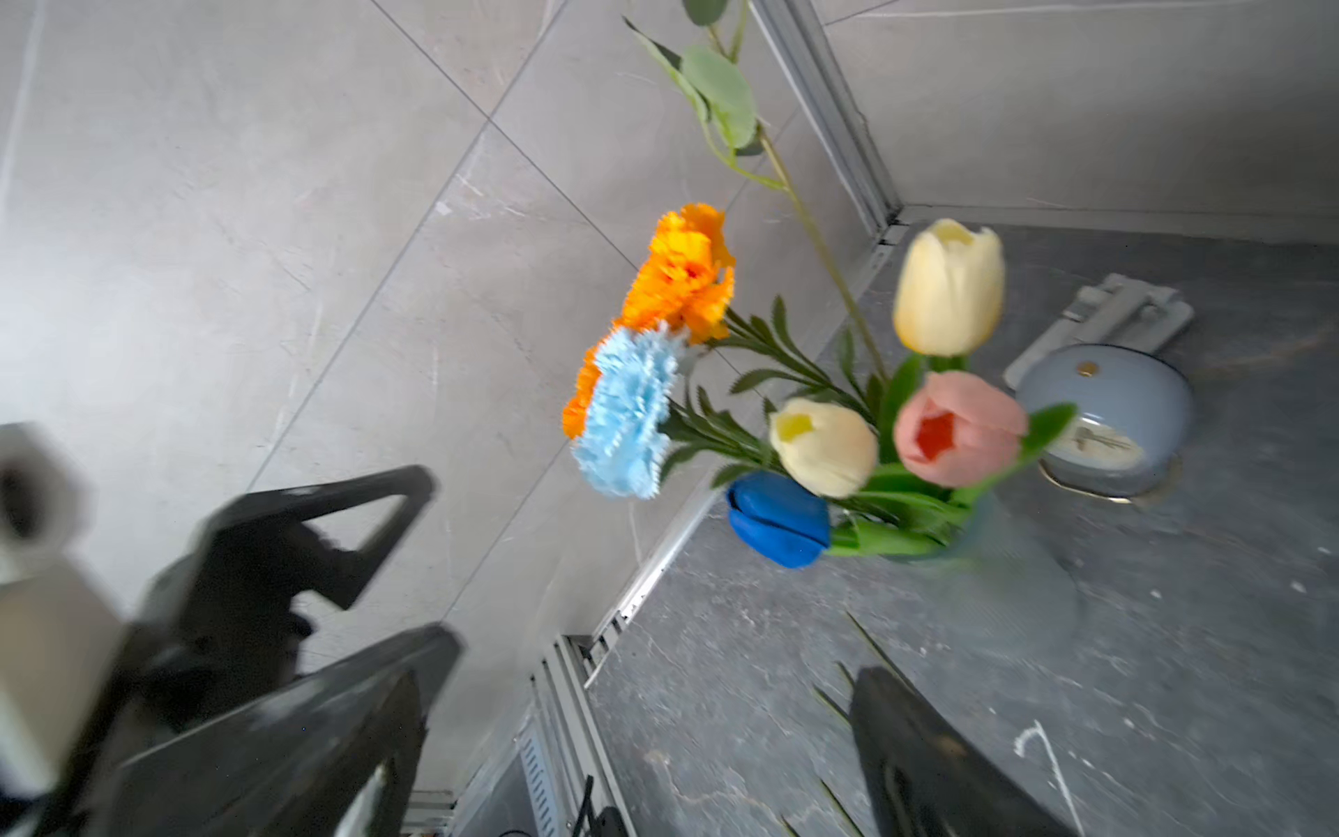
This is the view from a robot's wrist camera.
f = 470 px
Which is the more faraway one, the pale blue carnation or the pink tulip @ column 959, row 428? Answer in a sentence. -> That's the pale blue carnation.
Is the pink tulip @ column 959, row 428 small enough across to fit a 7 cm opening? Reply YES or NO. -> YES
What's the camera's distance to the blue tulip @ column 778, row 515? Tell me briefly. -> 17.8 cm from the camera.
